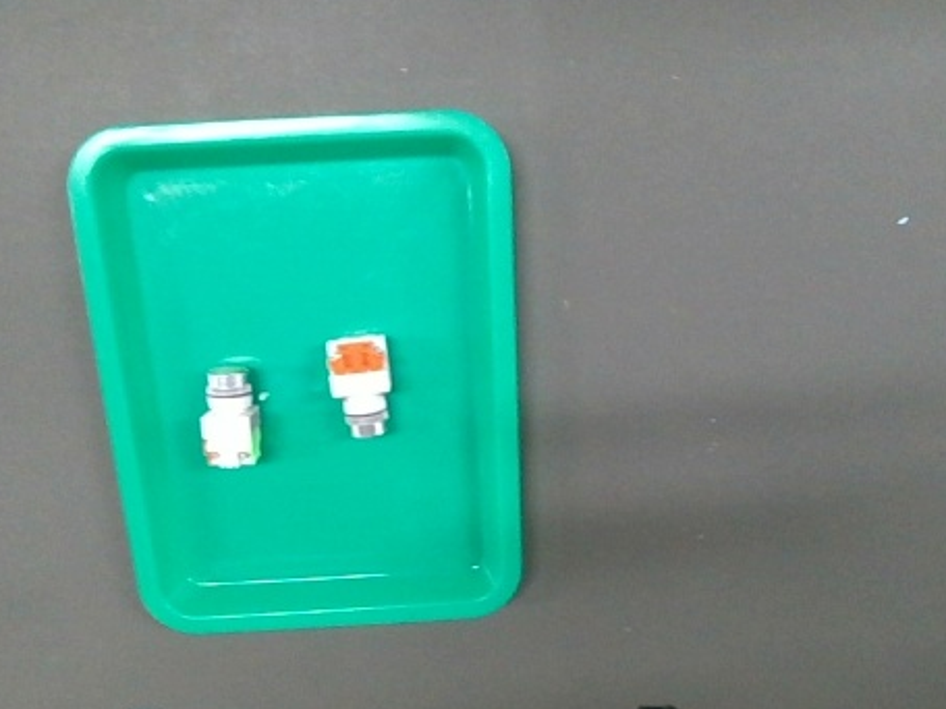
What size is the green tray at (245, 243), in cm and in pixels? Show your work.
Real size: about 32.9 cm
Edge pixels: (287, 118), (312, 624)
Size in the image = sqrt((312 - 287)^2 + (624 - 118)^2) = 507 px
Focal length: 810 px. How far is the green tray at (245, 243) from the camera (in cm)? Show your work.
Distance from the camera = focal length * real size / size in the image = 810 * 32.9 / 507 = 52.6 cm
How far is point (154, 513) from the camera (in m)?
0.54
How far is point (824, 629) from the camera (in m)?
0.61
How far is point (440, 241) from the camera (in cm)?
51.6
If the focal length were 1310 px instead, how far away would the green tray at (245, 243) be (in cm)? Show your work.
Distance from the camera = focal length * real size / size in the image = 1310 * 32.9 / 507 = 85.0 cm
